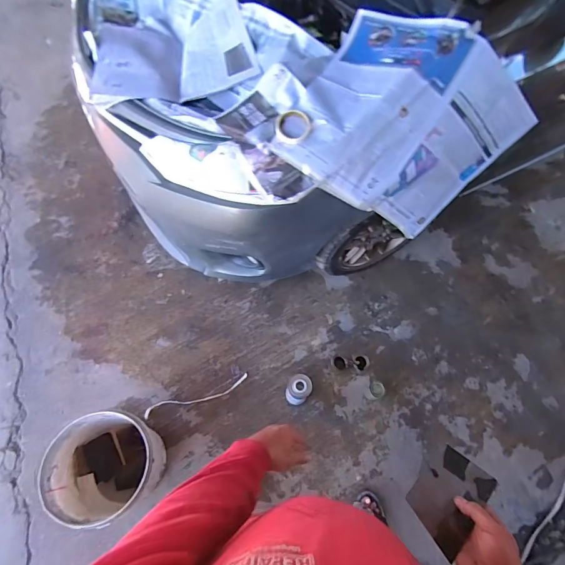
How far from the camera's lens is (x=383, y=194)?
1.109 m

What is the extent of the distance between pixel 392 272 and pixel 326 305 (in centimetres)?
36.6

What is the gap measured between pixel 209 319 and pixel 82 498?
28.79 inches

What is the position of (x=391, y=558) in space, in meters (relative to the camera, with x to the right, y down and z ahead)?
(0.103, 0.261, 0.331)

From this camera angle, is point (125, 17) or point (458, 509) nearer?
point (458, 509)

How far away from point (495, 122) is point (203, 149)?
89.8 cm

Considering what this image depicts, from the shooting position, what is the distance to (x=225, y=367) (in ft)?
4.721

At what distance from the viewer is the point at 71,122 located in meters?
1.973

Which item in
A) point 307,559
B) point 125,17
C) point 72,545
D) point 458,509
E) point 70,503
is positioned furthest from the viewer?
point 125,17

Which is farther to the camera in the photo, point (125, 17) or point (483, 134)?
point (125, 17)

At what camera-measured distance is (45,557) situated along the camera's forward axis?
1.129 metres

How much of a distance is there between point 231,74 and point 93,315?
43.06 inches

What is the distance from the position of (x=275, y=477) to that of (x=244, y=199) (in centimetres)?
98.2

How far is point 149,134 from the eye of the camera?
1049mm

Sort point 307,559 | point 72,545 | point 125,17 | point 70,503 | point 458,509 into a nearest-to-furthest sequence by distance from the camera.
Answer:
point 307,559 → point 458,509 → point 70,503 → point 72,545 → point 125,17

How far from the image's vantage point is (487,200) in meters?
1.887

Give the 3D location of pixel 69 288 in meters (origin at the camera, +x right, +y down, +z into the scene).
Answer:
(-0.926, 0.026, 1.522)

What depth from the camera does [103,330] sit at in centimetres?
145.8

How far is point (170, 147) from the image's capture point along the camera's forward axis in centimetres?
100.9

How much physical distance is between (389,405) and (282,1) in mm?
1527

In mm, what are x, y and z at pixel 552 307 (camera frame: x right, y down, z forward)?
(1248, 114, 1618)

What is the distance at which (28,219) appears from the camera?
1.681 meters

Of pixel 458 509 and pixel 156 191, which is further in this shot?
pixel 156 191
